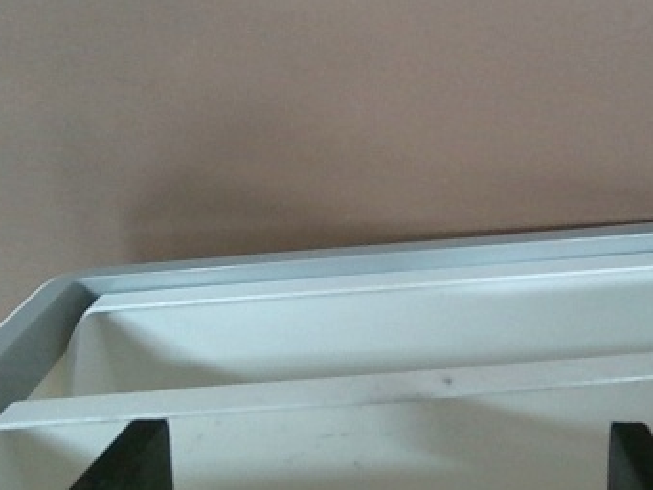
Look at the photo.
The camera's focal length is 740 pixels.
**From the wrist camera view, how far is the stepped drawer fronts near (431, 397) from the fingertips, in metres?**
From the end effector fingertips to the stepped drawer fronts near (431, 397) it is 0.041 m.

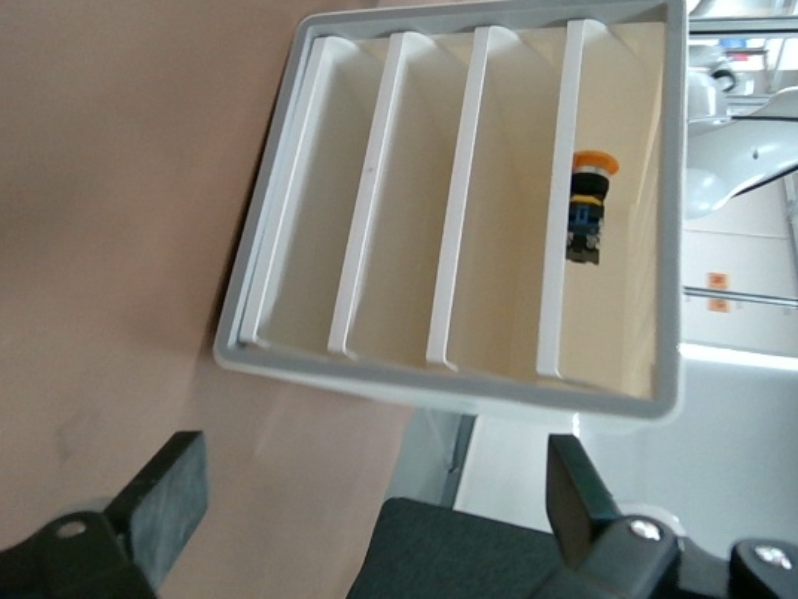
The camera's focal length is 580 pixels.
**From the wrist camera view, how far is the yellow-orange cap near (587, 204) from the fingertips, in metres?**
From the end effector fingertips to the yellow-orange cap near (587, 204) it is 0.290 m.

